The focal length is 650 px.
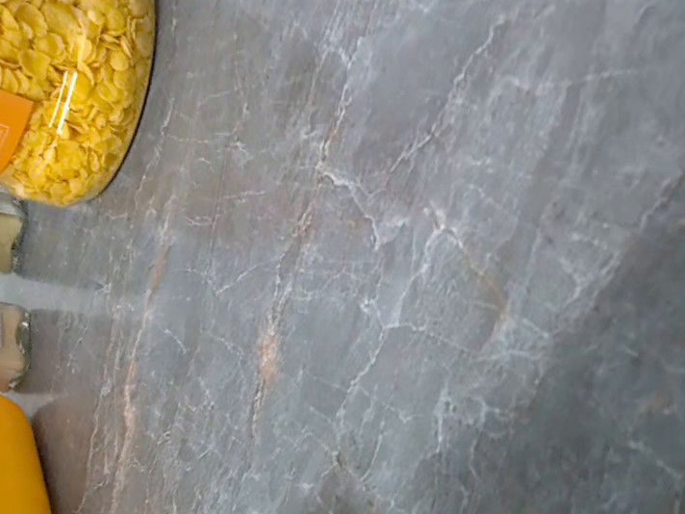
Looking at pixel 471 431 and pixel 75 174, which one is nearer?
pixel 471 431

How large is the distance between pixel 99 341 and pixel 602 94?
11.10 inches

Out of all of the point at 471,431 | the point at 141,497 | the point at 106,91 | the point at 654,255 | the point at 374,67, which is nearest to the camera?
the point at 654,255

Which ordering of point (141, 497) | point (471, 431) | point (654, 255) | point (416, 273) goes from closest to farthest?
point (654, 255)
point (471, 431)
point (416, 273)
point (141, 497)

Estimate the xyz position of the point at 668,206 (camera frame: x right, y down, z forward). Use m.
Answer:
(0.067, -0.010, 0.127)

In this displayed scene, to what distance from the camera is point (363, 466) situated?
7.19 inches

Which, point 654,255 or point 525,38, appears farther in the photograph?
point 525,38

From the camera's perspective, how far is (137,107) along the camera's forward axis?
0.35m

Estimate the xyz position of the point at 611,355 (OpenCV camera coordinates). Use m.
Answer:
(0.058, 0.019, 0.130)

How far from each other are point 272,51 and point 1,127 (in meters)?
0.14

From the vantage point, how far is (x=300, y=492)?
20.3 cm

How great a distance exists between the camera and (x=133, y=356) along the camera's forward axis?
0.32 m

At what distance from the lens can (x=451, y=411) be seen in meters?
0.16

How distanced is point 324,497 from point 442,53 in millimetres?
126

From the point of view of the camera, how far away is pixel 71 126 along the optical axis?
33.5 centimetres

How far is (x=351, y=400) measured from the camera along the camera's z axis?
0.632ft

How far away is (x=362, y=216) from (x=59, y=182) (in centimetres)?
20.8

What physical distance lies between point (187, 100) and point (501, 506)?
0.23 meters

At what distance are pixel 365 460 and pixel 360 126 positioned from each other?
9.7 cm

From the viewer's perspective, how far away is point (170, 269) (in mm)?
300

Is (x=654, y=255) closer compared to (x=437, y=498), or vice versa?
(x=654, y=255)

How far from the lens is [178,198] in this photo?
0.31 metres

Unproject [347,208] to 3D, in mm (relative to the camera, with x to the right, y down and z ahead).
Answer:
(3, -13, 211)
